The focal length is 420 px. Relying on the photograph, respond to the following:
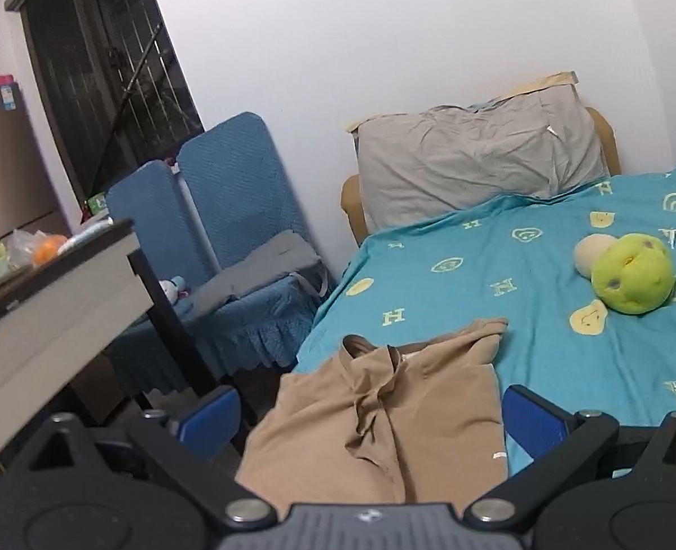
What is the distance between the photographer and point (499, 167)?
0.981m

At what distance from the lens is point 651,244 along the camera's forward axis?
46.8cm

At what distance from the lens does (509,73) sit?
106.5 centimetres

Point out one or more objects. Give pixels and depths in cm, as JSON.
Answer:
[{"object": "bed", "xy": [591, 369], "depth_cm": 41.1}, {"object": "tan garment", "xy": [382, 414], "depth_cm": 45.6}, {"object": "green plush toy", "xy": [633, 273], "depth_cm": 45.9}]

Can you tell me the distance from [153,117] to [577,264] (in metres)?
1.635

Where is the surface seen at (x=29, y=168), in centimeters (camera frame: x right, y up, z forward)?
(-151.8, 52.9, 158.5)

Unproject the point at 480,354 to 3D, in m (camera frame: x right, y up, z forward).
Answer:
(0.173, -0.097, 0.485)

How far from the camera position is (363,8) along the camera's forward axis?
1101mm

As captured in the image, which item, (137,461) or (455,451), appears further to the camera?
(455,451)

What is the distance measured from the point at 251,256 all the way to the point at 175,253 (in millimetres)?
345

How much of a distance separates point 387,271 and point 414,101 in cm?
58.5

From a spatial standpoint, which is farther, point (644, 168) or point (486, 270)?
point (644, 168)

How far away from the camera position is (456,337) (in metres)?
0.521

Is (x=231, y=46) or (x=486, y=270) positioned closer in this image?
(x=486, y=270)

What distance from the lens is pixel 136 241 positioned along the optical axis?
0.827m

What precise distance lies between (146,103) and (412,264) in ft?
4.418

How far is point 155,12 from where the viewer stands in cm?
133.4

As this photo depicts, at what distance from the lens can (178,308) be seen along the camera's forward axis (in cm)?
133.6
